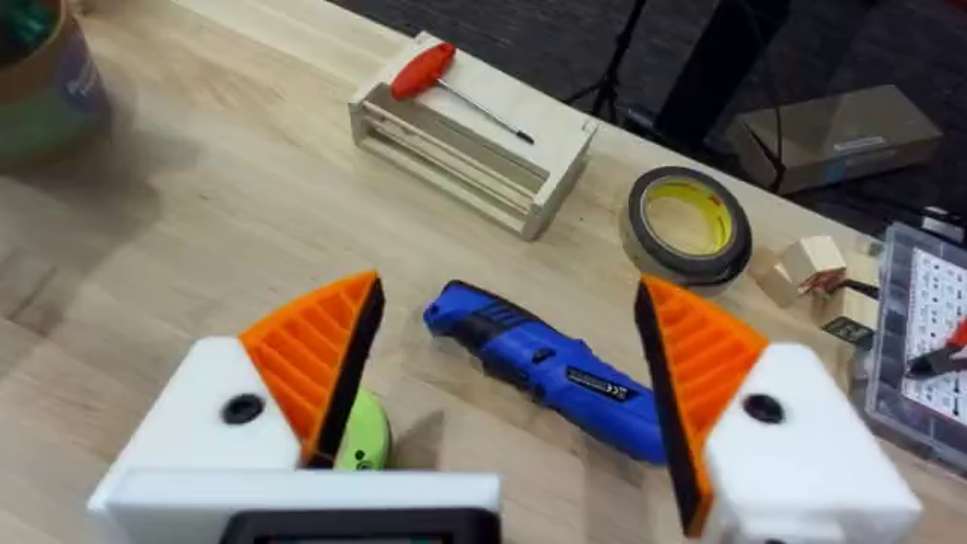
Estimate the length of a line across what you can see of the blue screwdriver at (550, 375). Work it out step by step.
True span ~ 5.1 cm
Edge pixels: (536, 400), (574, 338)
Apparent span = sqrt((574 - 536)**2 + (400 - 338)**2) = 73 px
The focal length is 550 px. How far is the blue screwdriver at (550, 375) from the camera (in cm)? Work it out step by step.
Distance = focal length * true span / apparent span = 550 * 5.1 / 73 = 38.4 cm
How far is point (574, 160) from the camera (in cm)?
45.9
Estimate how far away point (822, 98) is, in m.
1.773
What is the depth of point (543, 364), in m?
0.378
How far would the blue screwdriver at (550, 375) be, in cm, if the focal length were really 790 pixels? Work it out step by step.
Distance = focal length * true span / apparent span = 790 * 5.1 / 73 = 55.2 cm
